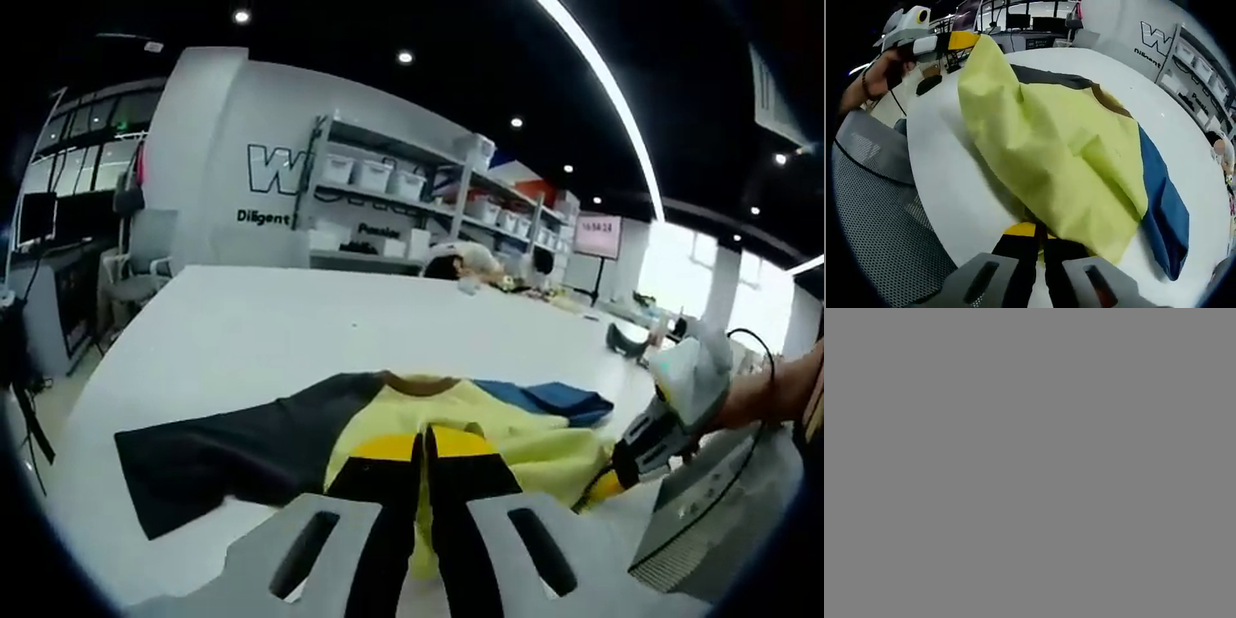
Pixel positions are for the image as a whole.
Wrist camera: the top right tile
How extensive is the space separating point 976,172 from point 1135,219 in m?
0.195

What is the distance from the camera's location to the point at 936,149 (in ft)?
0.510

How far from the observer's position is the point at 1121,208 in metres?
0.127

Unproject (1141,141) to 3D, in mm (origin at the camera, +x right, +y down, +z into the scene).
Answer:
(169, -32, 176)

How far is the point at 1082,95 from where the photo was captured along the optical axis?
9.34 inches

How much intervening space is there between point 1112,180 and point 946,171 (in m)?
0.201

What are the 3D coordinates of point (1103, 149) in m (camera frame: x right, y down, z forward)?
(0.074, -0.013, 0.144)

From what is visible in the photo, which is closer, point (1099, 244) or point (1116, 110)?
point (1099, 244)

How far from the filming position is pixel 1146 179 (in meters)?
0.146

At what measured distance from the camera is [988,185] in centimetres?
13.6

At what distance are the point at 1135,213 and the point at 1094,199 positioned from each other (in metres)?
0.062

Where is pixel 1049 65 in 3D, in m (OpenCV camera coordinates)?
(0.033, -0.294, 0.344)

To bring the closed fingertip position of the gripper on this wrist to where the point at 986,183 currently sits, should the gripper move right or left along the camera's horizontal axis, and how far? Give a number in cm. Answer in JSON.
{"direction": "left", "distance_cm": 6.8}

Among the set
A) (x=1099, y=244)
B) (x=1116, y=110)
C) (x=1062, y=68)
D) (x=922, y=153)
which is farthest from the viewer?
(x=1062, y=68)

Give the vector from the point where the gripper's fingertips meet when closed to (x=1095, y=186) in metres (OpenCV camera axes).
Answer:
(0.051, -0.027, 0.012)

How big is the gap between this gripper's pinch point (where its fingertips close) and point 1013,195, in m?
0.043

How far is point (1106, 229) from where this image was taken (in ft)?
0.375

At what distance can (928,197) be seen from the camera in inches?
4.69

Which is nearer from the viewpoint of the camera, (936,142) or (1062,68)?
(936,142)

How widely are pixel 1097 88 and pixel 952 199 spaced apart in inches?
12.06

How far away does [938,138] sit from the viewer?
0.166 m

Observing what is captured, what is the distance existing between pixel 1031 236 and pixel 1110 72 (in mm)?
602

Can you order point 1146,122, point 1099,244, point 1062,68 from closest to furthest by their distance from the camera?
point 1099,244 < point 1146,122 < point 1062,68

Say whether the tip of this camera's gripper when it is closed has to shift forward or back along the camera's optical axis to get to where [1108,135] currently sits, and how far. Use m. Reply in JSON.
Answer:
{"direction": "forward", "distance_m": 0.057}

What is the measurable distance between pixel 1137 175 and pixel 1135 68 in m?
1.102

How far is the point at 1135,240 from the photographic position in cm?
10.7
